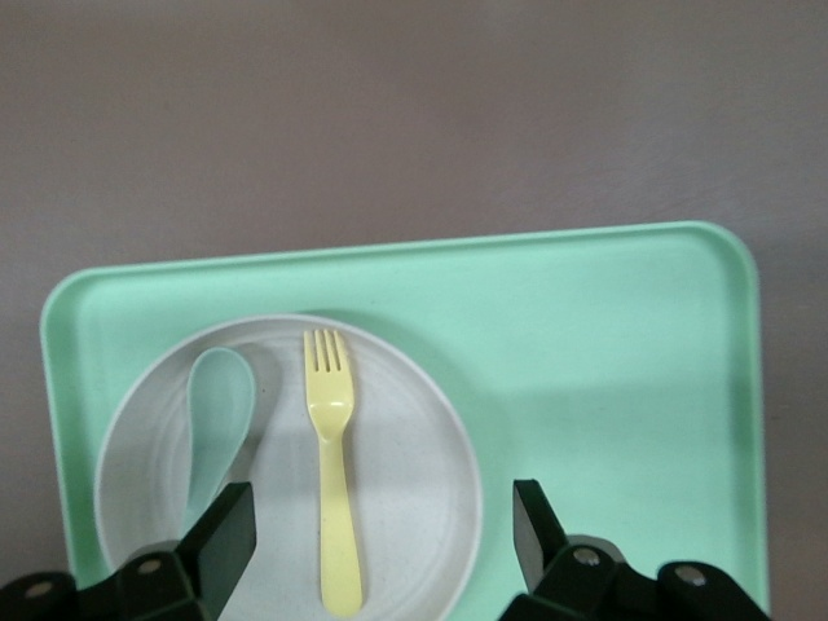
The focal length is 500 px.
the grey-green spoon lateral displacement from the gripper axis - left by 9.8 cm
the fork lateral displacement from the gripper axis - left by 3.4 cm
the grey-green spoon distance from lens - 27.3 cm
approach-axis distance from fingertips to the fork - 10.4 cm
